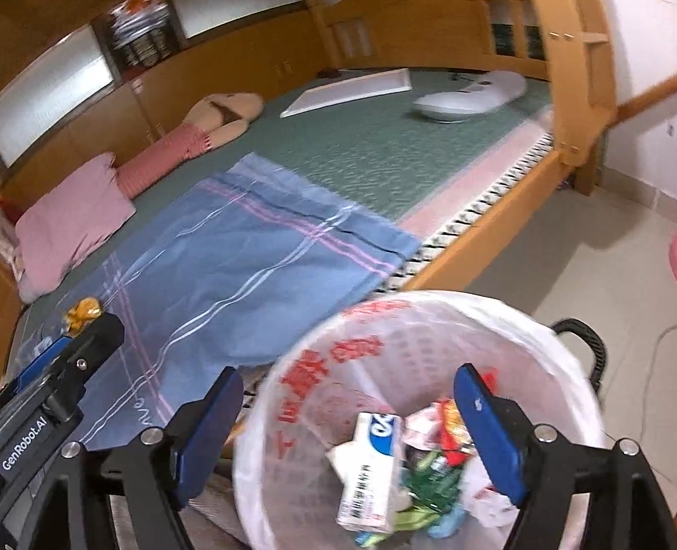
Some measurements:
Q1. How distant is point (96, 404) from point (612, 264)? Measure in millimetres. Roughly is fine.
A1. Around 1221mm

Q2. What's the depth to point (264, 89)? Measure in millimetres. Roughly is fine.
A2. Around 1505mm

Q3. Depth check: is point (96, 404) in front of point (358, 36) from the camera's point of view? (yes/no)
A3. Yes

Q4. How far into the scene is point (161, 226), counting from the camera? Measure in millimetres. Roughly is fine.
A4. Around 731mm

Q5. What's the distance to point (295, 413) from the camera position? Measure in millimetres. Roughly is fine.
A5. Around 285mm

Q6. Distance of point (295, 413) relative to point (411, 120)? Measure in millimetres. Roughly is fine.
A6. Around 742mm

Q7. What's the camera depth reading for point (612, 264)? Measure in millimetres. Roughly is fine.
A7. Around 668mm

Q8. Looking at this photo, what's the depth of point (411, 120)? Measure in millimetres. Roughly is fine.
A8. Around 749mm

